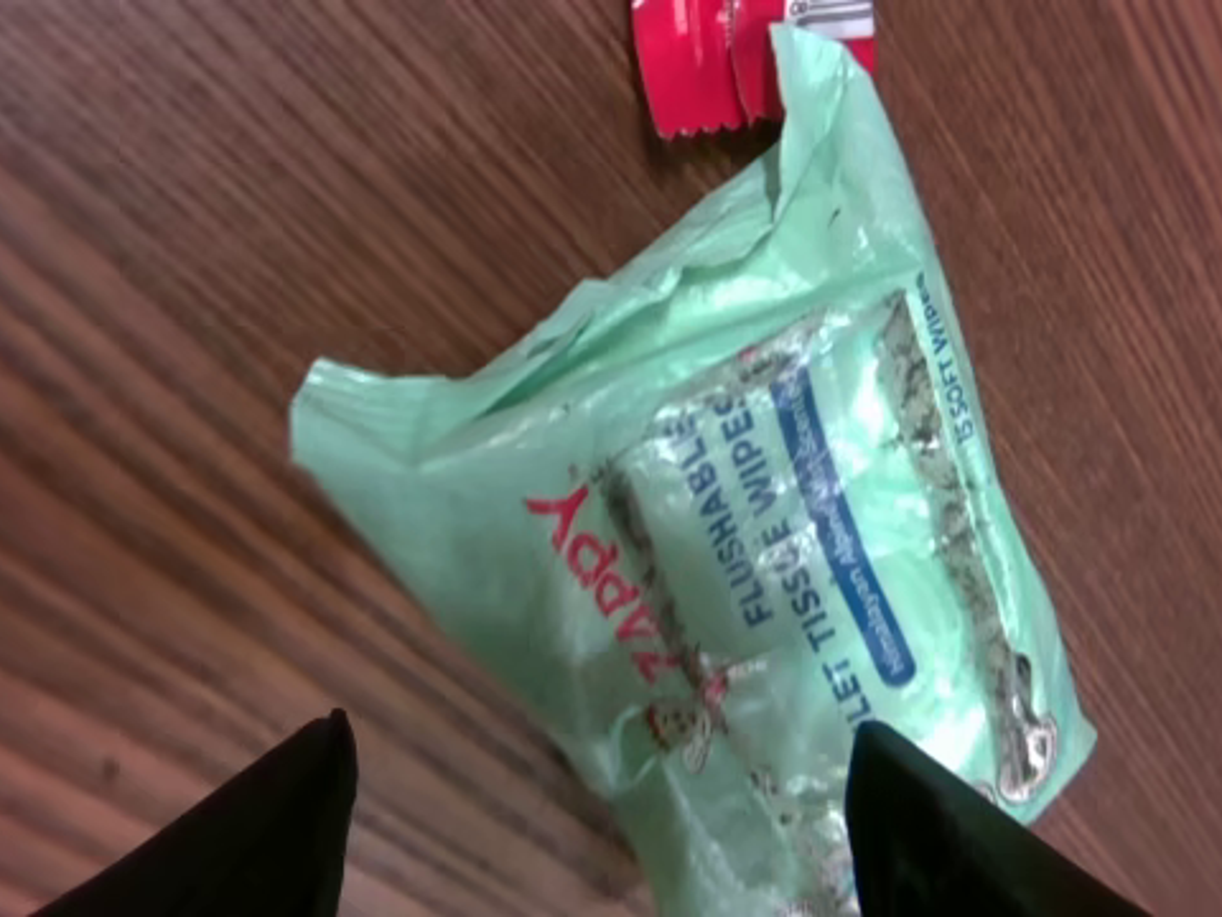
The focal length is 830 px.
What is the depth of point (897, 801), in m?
0.079
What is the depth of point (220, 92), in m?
0.090
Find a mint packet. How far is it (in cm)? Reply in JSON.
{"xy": [686, 513], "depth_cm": 9.1}
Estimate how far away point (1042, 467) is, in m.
0.141
